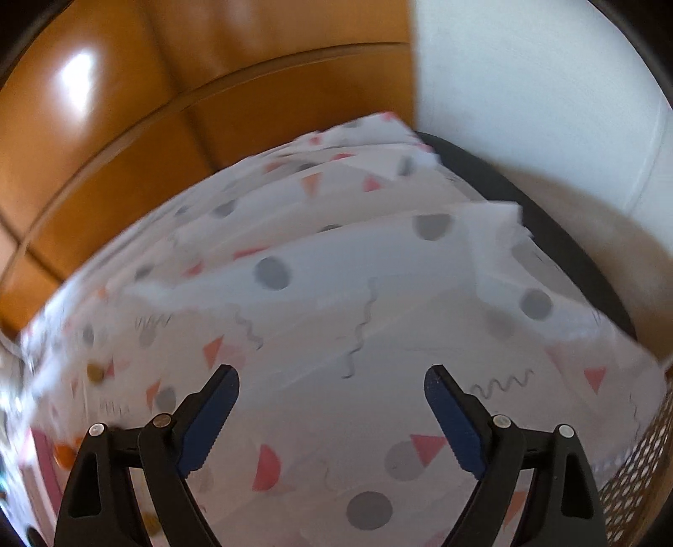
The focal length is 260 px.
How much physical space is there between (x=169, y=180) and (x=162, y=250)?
5.46 inches

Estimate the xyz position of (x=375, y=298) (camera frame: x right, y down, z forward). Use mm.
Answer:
(37, 5, 215)

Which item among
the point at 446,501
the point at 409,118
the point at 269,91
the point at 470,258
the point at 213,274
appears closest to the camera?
the point at 446,501

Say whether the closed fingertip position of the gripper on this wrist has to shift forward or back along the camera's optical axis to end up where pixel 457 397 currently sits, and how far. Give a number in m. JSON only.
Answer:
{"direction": "back", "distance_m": 0.050}

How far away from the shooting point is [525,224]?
0.816ft

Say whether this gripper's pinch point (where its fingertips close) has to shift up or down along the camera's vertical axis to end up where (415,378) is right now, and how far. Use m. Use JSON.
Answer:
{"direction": "down", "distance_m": 0.028}

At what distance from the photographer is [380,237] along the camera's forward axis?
0.20 meters

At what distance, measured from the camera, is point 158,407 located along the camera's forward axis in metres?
0.19

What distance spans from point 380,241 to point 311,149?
0.21 m

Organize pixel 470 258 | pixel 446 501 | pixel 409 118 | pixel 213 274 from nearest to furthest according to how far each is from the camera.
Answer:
pixel 446 501 → pixel 470 258 → pixel 213 274 → pixel 409 118

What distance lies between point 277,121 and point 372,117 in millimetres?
151

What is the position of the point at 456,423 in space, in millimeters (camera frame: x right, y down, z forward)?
(43, 45, 74)

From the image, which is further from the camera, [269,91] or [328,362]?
[269,91]

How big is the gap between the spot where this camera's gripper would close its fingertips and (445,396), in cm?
6.1

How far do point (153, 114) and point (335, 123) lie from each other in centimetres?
29.1

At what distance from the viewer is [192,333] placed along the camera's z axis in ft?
0.77

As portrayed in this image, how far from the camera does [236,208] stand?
0.890ft

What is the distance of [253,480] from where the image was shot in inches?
6.07

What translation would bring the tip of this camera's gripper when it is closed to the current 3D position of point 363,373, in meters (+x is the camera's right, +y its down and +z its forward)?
(0.023, 0.025, 0.061)

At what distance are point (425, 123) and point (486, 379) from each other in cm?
48.5

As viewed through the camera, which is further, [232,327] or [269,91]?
[269,91]

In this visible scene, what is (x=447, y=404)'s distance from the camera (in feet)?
0.27

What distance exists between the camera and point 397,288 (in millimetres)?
211

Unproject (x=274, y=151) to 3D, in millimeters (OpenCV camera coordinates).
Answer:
(-86, -214, 344)

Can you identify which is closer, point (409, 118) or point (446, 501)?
point (446, 501)

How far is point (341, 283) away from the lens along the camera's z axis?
0.707 feet

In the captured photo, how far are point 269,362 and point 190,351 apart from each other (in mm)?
88
